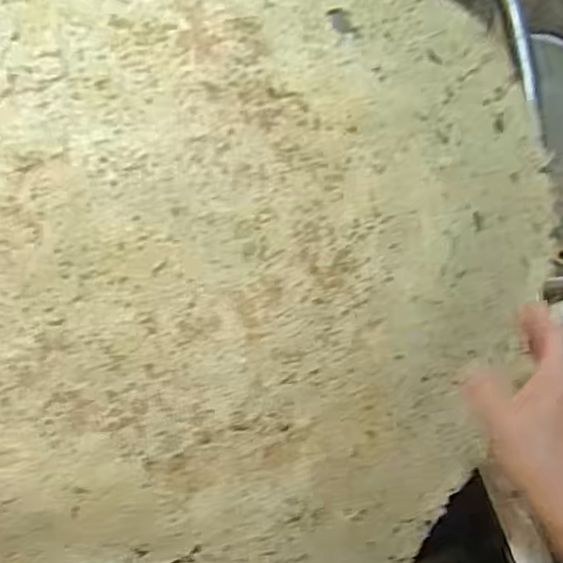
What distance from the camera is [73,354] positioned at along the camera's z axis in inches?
18.92

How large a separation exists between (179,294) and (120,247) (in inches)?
2.17

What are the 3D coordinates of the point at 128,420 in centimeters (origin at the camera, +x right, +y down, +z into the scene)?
(-11.0, 10.0, 47.1)

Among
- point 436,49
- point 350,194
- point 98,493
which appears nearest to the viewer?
point 98,493

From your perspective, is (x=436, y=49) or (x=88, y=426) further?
(x=436, y=49)

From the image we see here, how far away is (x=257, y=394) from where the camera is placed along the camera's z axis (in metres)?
0.49

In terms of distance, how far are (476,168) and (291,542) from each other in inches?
12.97

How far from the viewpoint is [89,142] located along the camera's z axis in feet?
1.76

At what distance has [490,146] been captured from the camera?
1.948ft

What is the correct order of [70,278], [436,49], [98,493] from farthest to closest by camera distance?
1. [436,49]
2. [70,278]
3. [98,493]

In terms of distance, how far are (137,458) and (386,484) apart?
19.0 centimetres

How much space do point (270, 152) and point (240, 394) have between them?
0.19 meters

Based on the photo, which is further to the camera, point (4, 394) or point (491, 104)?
point (491, 104)

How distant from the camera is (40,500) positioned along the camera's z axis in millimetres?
443

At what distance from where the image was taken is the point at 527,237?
1.906ft

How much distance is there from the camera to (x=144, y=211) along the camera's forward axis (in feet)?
1.72

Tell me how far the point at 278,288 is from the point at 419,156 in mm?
159

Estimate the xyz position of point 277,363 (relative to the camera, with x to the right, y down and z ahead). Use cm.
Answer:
(-0.4, 6.3, 50.4)

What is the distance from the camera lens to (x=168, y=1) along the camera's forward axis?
58.9 cm

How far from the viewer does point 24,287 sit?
1.612 ft

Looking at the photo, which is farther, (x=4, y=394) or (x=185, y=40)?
(x=185, y=40)

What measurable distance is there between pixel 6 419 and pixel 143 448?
9.8 cm

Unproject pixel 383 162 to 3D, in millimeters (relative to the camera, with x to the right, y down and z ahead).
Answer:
(78, -86, 572)
